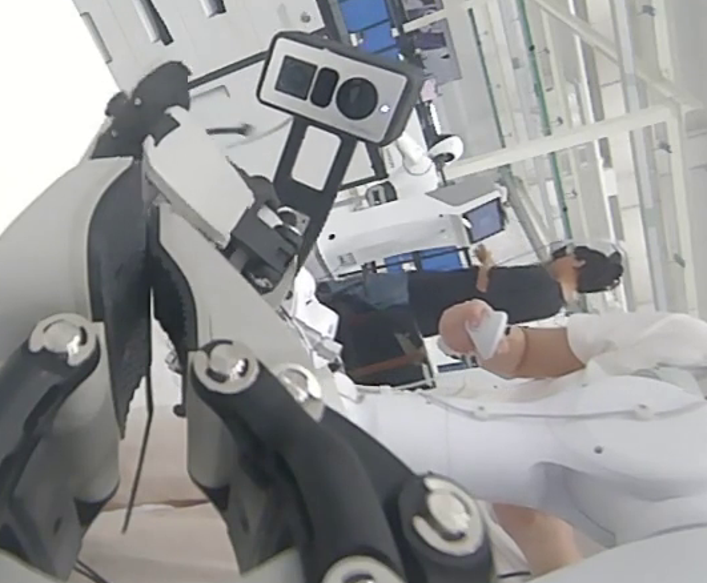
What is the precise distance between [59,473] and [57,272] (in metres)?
0.03

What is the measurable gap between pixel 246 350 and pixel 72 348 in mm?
27

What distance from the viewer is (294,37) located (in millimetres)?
266

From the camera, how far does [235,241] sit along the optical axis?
0.21m

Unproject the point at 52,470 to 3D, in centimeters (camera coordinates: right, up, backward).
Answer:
(-4.4, -2.8, -8.5)

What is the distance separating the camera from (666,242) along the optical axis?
18.039 feet

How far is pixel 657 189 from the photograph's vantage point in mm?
5287

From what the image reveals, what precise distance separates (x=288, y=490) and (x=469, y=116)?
5.55m

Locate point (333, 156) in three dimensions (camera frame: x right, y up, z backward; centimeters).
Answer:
(-0.9, 6.5, -29.8)

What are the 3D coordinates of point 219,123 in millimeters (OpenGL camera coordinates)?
(-272, 356, -1233)

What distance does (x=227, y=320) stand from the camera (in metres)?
0.10

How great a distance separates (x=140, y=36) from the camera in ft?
3.71

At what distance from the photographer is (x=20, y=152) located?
454 mm

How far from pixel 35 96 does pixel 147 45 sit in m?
0.73

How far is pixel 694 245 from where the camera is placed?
5.29 metres

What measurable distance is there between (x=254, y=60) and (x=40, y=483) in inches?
46.81

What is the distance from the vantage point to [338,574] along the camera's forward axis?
70mm
